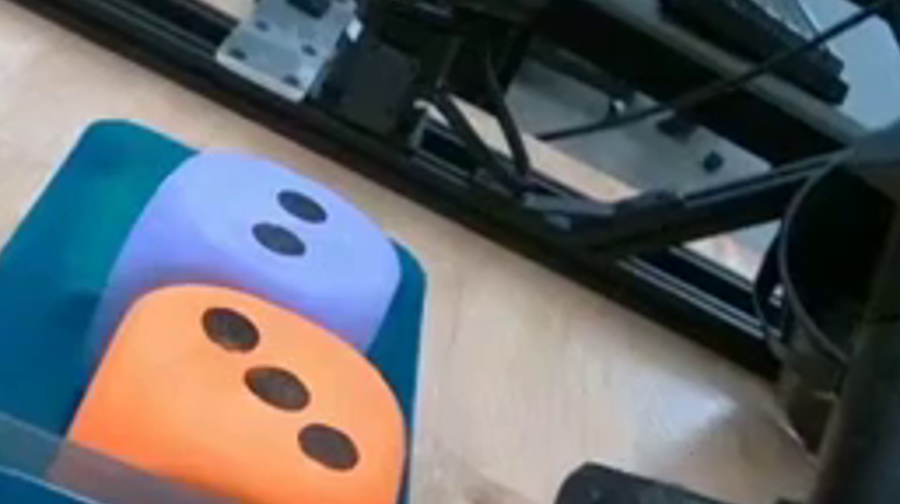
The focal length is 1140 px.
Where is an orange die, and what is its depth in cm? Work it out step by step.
Pixel: (239, 400)
Edges: (110, 346), (402, 472)
Size in the image = sqrt((402 - 110)^2 + (472 - 346)^2) = 318 px
Actual size: about 7.8 cm
Depth = focal length * actual size / size in the image = 1140 * 7.8 / 318 = 28.0 cm
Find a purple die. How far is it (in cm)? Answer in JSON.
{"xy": [246, 225], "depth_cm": 33.8}
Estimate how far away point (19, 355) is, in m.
0.284
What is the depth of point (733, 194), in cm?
56.7
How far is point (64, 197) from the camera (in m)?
0.338
